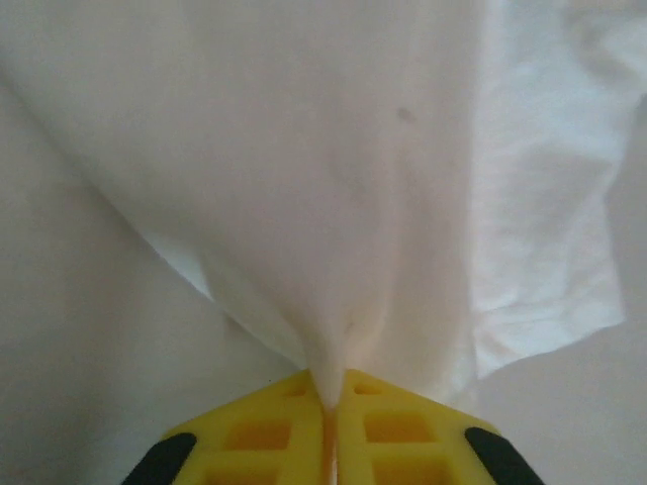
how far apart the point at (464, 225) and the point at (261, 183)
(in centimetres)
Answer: 6.2 centimetres
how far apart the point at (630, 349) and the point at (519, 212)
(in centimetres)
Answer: 8.6 centimetres
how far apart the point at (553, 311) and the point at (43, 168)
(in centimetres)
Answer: 14.5 centimetres
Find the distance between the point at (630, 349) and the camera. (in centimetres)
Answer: 15.7 centimetres
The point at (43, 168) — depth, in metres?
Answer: 0.074 metres
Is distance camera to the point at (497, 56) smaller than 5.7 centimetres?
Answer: No
